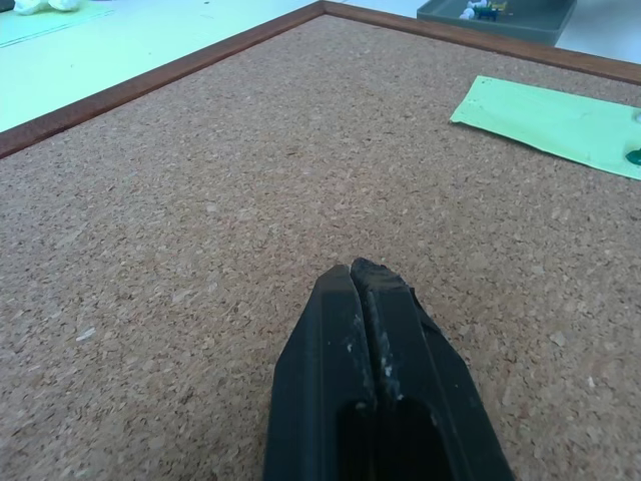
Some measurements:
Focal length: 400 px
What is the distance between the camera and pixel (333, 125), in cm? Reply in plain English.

The z-distance from the camera to pixel (333, 125) is 16.8 centimetres.

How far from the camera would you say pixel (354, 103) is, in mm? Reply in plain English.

Along the camera's viewing axis, pixel (354, 103) is 180 millimetres out.

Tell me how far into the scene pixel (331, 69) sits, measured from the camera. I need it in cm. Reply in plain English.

Seen from the camera, pixel (331, 69) lies at a depth of 20.7 centimetres.

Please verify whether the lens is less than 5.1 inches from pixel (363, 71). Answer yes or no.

No

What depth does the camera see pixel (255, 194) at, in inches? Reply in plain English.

The depth of pixel (255, 194) is 5.5 inches.

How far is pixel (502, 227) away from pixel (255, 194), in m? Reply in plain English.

Measured point to point, pixel (502, 227) and pixel (255, 194) are 0.083 metres apart.

